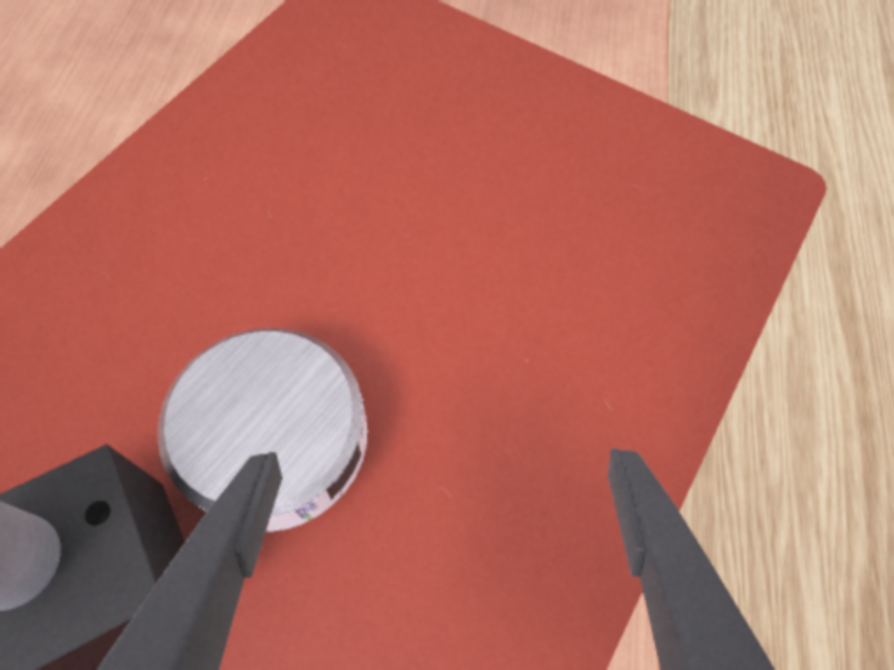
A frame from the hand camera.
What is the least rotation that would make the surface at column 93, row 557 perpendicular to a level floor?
90°
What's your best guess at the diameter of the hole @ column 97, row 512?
9 mm
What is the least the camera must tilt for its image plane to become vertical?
63°
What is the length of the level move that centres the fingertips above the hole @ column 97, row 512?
118 mm
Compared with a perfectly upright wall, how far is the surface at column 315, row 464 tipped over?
90°
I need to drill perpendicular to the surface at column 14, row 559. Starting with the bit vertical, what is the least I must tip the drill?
90°
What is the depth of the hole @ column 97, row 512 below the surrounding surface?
12 mm
